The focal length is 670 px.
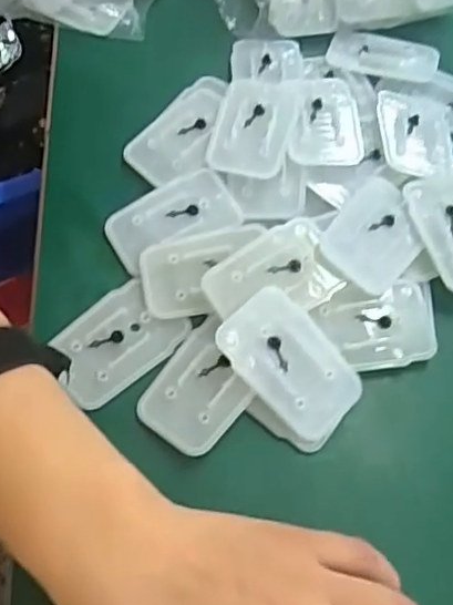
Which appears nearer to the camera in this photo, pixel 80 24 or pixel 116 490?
pixel 116 490

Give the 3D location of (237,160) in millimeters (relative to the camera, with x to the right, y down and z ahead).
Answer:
(6, -79, 371)

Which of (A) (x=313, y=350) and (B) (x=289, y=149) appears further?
(B) (x=289, y=149)

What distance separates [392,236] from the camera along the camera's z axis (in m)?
0.35

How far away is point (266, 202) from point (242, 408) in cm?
11.4

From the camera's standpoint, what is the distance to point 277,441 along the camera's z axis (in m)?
0.32

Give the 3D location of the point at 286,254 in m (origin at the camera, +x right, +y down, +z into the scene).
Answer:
(0.030, -0.024, 0.342)

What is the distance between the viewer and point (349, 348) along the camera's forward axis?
33.2 centimetres

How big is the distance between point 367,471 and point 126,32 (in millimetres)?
307

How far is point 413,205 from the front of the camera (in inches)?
14.29

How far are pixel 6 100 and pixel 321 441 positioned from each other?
1.462ft

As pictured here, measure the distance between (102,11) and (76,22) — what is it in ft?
0.07

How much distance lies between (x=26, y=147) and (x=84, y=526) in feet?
1.42

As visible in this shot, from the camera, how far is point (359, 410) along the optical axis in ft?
1.08

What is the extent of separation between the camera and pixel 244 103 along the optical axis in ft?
1.25

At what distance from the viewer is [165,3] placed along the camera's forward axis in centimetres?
44.8

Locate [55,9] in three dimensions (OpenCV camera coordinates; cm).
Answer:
(-11.2, -19.2, 43.1)

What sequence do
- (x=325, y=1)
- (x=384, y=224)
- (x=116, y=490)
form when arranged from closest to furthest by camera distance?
(x=116, y=490) → (x=384, y=224) → (x=325, y=1)

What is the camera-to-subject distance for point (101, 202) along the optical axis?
1.236 ft

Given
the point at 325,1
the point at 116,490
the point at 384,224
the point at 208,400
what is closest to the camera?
the point at 116,490

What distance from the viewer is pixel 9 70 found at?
590mm

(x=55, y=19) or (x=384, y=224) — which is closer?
(x=384, y=224)

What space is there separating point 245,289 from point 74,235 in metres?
0.10
